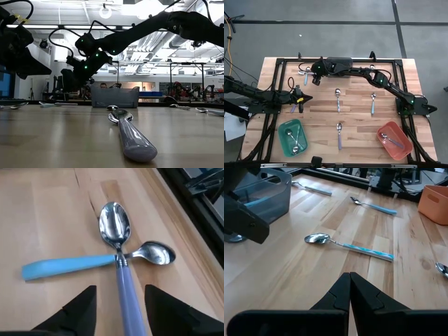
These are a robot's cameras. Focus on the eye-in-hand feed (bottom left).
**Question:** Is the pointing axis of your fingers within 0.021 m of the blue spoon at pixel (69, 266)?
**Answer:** no

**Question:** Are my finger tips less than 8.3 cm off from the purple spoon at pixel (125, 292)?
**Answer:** yes

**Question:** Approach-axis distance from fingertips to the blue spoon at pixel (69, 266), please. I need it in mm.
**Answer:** 60 mm

